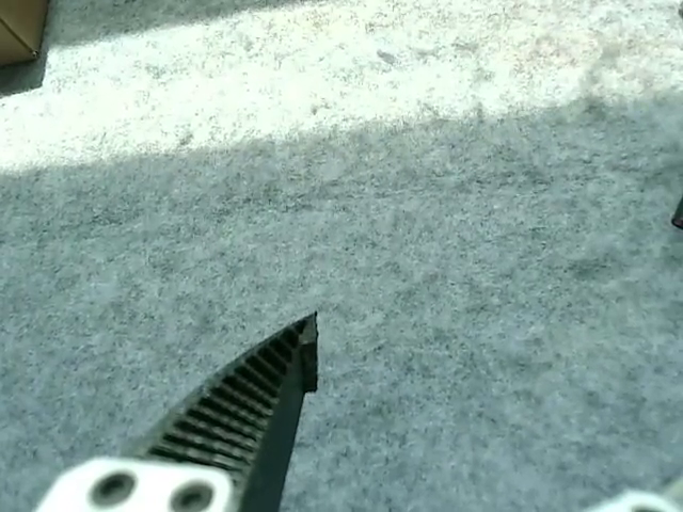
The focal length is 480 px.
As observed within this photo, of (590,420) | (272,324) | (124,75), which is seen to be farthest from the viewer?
(124,75)

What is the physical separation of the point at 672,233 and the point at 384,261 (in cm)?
10.1

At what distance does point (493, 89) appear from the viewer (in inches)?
7.97

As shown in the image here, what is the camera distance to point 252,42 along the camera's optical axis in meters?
0.23

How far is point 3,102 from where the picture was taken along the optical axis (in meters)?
0.25

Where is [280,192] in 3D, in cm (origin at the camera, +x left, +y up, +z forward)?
(2.5, 2.7, 20.0)

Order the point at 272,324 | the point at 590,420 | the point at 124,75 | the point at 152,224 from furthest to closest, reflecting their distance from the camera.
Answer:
the point at 124,75 → the point at 152,224 → the point at 272,324 → the point at 590,420

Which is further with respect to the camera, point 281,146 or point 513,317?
point 281,146

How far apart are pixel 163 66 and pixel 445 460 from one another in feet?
0.71

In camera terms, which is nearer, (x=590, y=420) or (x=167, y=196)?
(x=590, y=420)

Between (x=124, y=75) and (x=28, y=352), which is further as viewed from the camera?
(x=124, y=75)

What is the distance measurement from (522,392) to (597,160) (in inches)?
3.64

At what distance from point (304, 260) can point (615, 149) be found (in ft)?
0.41

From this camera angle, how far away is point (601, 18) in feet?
0.68

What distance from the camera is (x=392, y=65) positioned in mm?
215

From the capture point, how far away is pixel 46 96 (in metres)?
0.24

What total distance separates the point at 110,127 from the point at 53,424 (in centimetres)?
13.2

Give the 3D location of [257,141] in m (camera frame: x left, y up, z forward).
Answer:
(0.037, 0.051, 0.211)

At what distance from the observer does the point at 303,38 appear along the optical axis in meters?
0.23

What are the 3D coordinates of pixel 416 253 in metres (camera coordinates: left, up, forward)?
(-0.028, 0.001, 0.181)

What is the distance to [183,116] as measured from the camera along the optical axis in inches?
8.79

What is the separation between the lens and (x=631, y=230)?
172 mm

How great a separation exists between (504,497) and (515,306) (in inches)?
2.39
